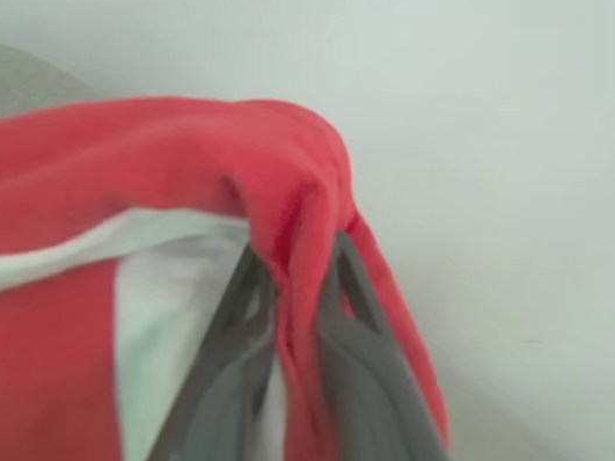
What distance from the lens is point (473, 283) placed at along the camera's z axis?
0.594m

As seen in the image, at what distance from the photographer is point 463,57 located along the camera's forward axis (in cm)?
44.8

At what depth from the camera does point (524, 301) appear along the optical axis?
60.2 cm

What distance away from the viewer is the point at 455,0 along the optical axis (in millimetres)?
422

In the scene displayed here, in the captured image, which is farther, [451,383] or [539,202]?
[451,383]

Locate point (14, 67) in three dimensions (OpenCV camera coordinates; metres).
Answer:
(-0.266, -0.148, 0.492)

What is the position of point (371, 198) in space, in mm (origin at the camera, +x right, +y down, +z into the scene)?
(62, -31, 542)

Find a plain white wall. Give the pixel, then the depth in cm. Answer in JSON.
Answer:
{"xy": [591, 23], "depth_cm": 42.1}

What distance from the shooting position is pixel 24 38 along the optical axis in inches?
18.82

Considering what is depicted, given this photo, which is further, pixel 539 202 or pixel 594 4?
pixel 539 202

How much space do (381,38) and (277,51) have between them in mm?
86

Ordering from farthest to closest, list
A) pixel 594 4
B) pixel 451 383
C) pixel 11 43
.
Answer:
pixel 451 383 > pixel 11 43 > pixel 594 4

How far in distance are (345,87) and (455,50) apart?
0.093 m

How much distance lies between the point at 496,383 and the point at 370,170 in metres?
0.347

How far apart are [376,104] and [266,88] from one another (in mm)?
96

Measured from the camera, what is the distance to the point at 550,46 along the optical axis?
1.425 ft

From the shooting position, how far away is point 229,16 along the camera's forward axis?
448 millimetres

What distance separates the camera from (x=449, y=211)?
0.541m
